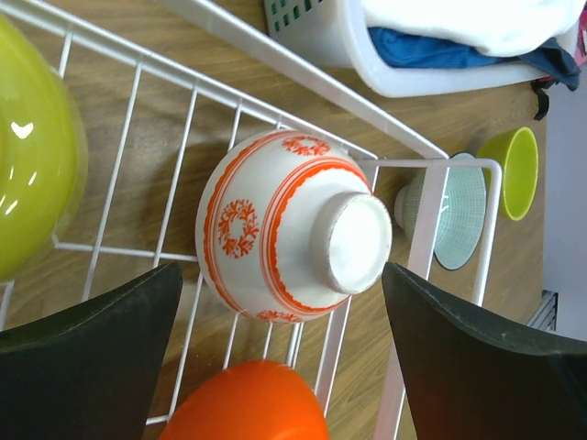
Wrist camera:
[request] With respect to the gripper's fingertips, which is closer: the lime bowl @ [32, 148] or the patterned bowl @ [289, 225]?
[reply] The patterned bowl.
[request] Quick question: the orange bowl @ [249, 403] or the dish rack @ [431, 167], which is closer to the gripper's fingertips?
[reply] The orange bowl.
